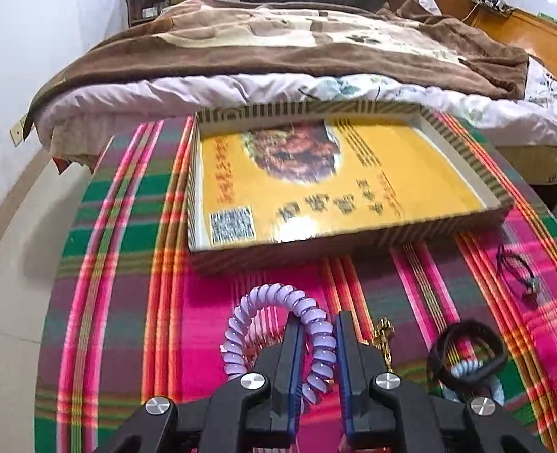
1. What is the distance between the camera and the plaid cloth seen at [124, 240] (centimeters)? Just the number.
27.3
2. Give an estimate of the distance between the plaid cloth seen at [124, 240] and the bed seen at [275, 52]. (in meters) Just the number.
0.742
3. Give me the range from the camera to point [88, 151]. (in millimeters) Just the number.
667
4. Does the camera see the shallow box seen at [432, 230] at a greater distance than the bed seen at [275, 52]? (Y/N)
N
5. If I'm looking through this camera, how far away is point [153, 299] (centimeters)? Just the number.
23.1
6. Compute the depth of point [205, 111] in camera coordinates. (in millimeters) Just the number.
375
